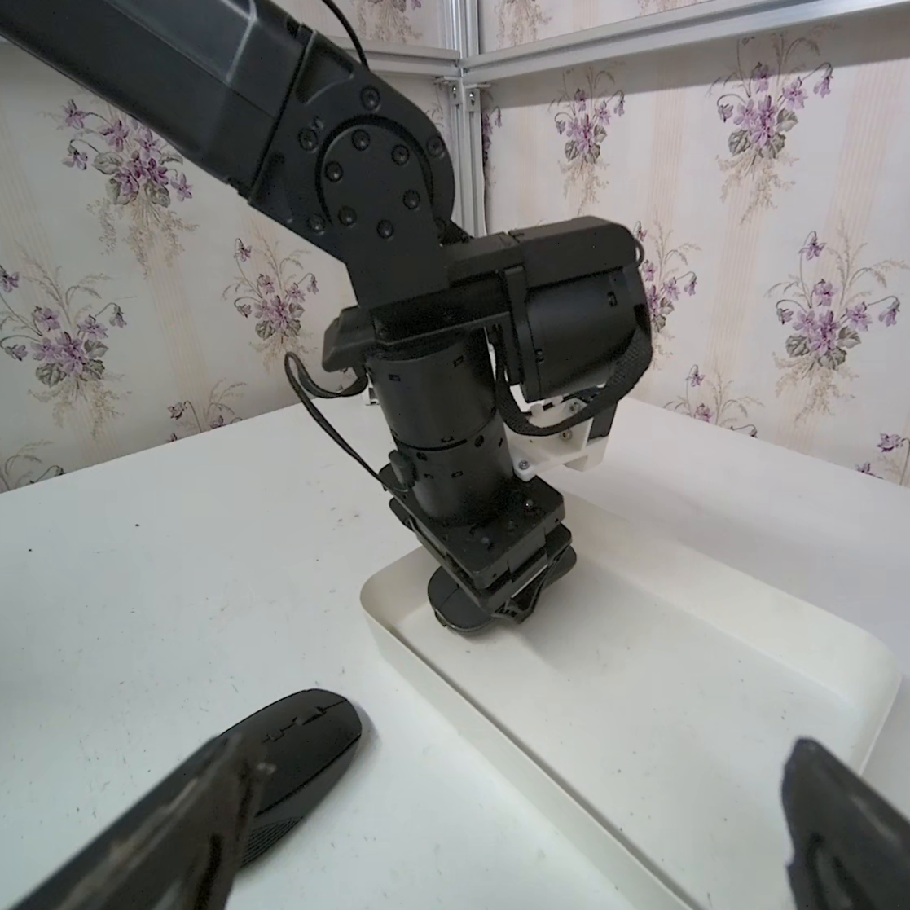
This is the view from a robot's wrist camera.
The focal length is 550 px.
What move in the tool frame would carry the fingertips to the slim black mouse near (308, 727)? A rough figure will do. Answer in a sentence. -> Move 4 inches left, 6 inches down and 5 inches forward.
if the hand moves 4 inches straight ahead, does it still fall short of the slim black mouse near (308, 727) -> Yes.
